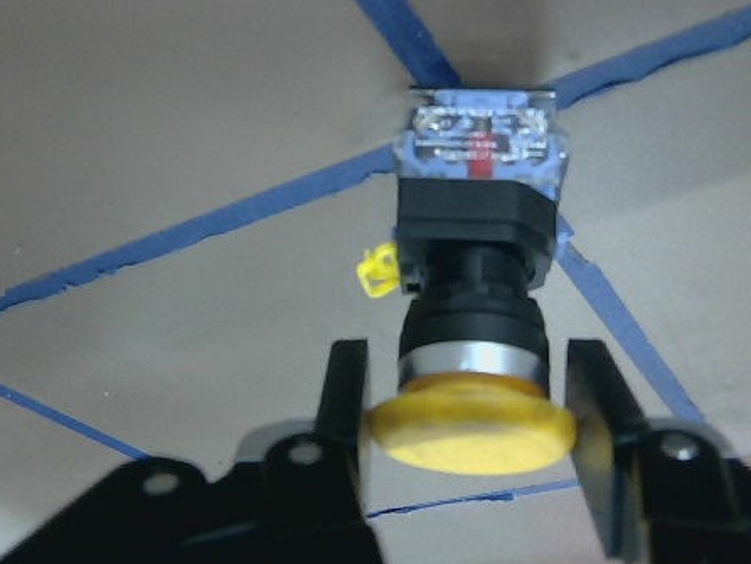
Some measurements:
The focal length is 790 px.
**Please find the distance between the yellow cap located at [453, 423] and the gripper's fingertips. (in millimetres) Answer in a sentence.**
From the fingertips, the distance to the yellow cap located at [453, 423] comes to 31 mm.

